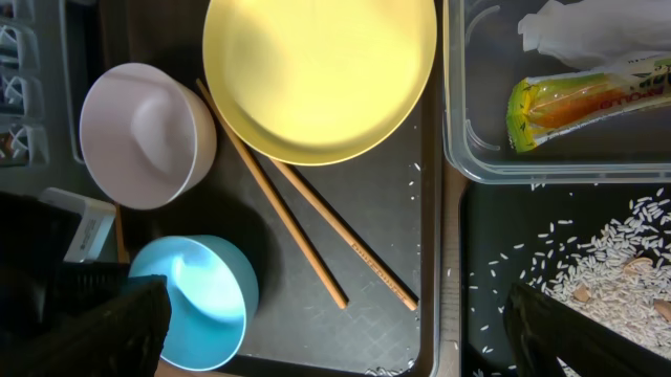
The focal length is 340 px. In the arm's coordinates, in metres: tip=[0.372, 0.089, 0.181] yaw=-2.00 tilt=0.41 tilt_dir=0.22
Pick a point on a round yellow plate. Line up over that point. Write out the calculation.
Round yellow plate: pixel (318, 63)
Spot straight below the gripper: (392, 208)
Error right in the picture ~ -0.062 m
Error up in the picture ~ 0.116 m
Picture right, in the arm's axes = (cos(yaw), sin(yaw)) = (cos(-2.00), sin(-2.00)) = (-0.416, -0.909)
Picture up, in the arm's axes = (-sin(yaw), cos(yaw)) = (0.909, -0.416)
Move = error right * picture right + error up * picture up = -0.062 * (-0.416, -0.909) + 0.116 * (0.909, -0.416) = (0.131, 0.008) m
Goal = tip + move = (0.372, 0.089) + (0.131, 0.008) = (0.503, 0.097) m
Distance to move = sqrt(0.131**2 + 0.008**2) = 0.131 m
Lined up before moving (within 0.02 m)? 0.131 >= 0.02, so no
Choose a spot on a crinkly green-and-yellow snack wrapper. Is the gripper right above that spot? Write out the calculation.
Crinkly green-and-yellow snack wrapper: pixel (560, 103)
Spot straight below the gripper: (392, 208)
Error right in the picture ~ 0.108 m
Error up in the picture ~ 0.077 m
Picture right, in the arm's axes = (cos(yaw), sin(yaw)) = (cos(-2.00), sin(-2.00)) = (-0.416, -0.909)
Picture up, in the arm's axes = (-sin(yaw), cos(yaw)) = (0.909, -0.416)
Move = error right * picture right + error up * picture up = 0.108 * (-0.416, -0.909) + 0.077 * (0.909, -0.416) = (0.025, -0.130) m
Goal = tip + move = (0.372, 0.089) + (0.025, -0.130) = (0.397, -0.041) m
Distance to move = sqrt(0.025**2 + (-0.130)**2) = 0.132 m
Lined up (within 0.02 m)? 0.132 >= 0.02, so no
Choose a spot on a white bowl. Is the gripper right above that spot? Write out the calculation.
White bowl: pixel (148, 134)
Spot straight below the gripper: (392, 208)
Error right in the picture ~ -0.234 m
Error up in the picture ~ 0.060 m
Picture right, in the arm's axes = (cos(yaw), sin(yaw)) = (cos(-2.00), sin(-2.00)) = (-0.416, -0.909)
Picture up, in the arm's axes = (-sin(yaw), cos(yaw)) = (0.909, -0.416)
Move = error right * picture right + error up * picture up = -0.234 * (-0.416, -0.909) + 0.060 * (0.909, -0.416) = (0.152, 0.188) m
Goal = tip + move = (0.372, 0.089) + (0.152, 0.188) = (0.524, 0.277) m
Distance to move = sqrt(0.152**2 + 0.188**2) = 0.242 m
Lined up (within 0.02 m)? 0.242 >= 0.02, so no
